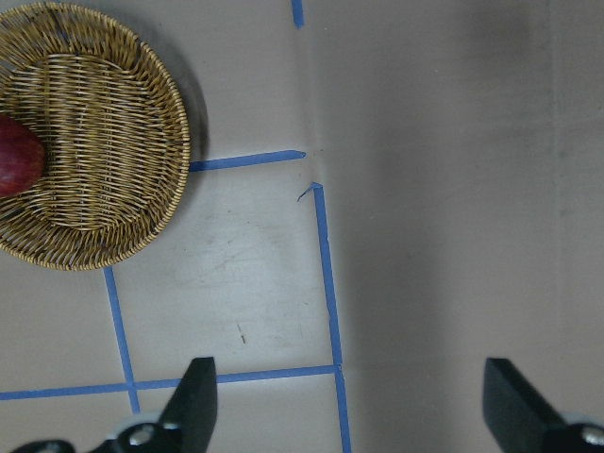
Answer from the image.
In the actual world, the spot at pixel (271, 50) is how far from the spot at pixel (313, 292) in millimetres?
The Euclidean distance from the spot at pixel (271, 50) to the spot at pixel (313, 292) measures 245 mm.
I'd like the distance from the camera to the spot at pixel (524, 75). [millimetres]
The spot at pixel (524, 75) is at a depth of 417 mm.
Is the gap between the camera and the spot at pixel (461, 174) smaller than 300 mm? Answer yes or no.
No
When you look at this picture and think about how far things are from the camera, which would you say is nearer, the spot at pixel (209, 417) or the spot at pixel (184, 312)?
In the depth comparison of the spot at pixel (209, 417) and the spot at pixel (184, 312), the closer one is the spot at pixel (209, 417).
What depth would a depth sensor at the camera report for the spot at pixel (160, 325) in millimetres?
The distance between the lens and the spot at pixel (160, 325) is 480 mm.
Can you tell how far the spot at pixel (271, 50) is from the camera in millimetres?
The picture puts the spot at pixel (271, 50) at a depth of 423 mm.
